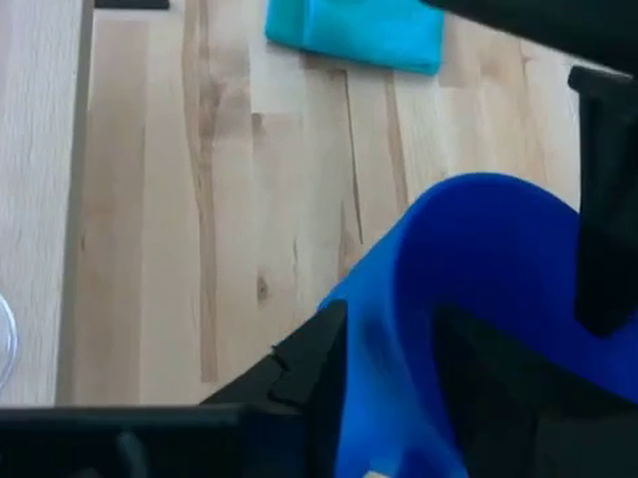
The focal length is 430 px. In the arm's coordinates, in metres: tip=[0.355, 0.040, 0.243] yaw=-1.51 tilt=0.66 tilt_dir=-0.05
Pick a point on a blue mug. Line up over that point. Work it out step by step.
Blue mug: at (476, 251)
Spot straight below the gripper: (340, 359)
Offset right in the image: about 0.034 m
Offset up in the image: about 0.025 m
Image right, in the arm's axes = (cos(yaw), sin(yaw)) = (cos(-1.51), sin(-1.51)) = (0.061, -0.998)
Image up, in the arm's axes = (-sin(yaw), cos(yaw)) = (0.998, 0.061)
Move = offset right * image right + offset up * image up = 0.034 * (0.061, -0.998) + 0.025 * (0.998, 0.061) = (0.027, -0.032) m
Goal = tip + move = (0.355, 0.040) + (0.027, -0.032) = (0.382, 0.008) m
Distance to move = sqrt(0.027^2 + (-0.032)^2) = 0.042 m
Lined up before the move (within 0.02 m)? 0.042 >= 0.02, so no
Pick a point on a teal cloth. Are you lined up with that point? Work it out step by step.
Teal cloth: at (382, 32)
Spot straight below the gripper: (340, 359)
Offset right in the image: about 0.033 m
Offset up in the image: about 0.285 m
Image right, in the arm's axes = (cos(yaw), sin(yaw)) = (cos(-1.51), sin(-1.51)) = (0.061, -0.998)
Image up, in the arm's axes = (-sin(yaw), cos(yaw)) = (0.998, 0.061)
Move = offset right * image right + offset up * image up = 0.033 * (0.061, -0.998) + 0.285 * (0.998, 0.061) = (0.286, -0.016) m
Goal = tip + move = (0.355, 0.040) + (0.286, -0.016) = (0.641, 0.024) m
Distance to move = sqrt(0.286^2 + (-0.016)^2) = 0.286 m
Lined up (within 0.02 m)? 0.286 >= 0.02, so no
